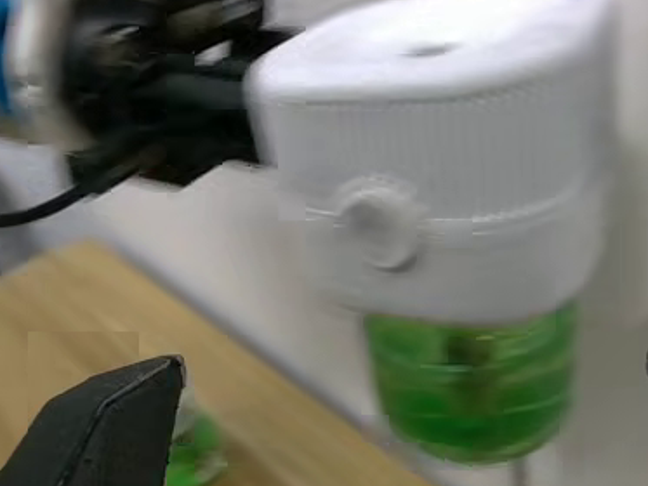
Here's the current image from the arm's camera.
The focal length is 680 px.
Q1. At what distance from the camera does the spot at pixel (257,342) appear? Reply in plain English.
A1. The distance between the lens and the spot at pixel (257,342) is 19.2 inches.

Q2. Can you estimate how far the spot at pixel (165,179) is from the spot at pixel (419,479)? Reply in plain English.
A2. The Euclidean distance from the spot at pixel (419,479) to the spot at pixel (165,179) measures 9.1 inches.

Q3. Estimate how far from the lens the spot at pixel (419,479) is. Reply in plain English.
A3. The depth of the spot at pixel (419,479) is 14.0 inches.

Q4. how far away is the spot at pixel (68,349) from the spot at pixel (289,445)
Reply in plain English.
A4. The real-world distance between the spot at pixel (289,445) and the spot at pixel (68,349) is approximately 8.1 inches.

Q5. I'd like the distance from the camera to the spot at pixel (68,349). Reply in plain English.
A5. In this image, the depth of the spot at pixel (68,349) is roughly 19.9 inches.

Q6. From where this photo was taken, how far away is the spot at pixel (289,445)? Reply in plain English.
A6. The depth at the spot at pixel (289,445) is 15.4 inches.

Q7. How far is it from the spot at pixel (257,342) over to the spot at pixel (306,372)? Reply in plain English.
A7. The distance separating the spot at pixel (257,342) and the spot at pixel (306,372) is roughly 2.2 inches.

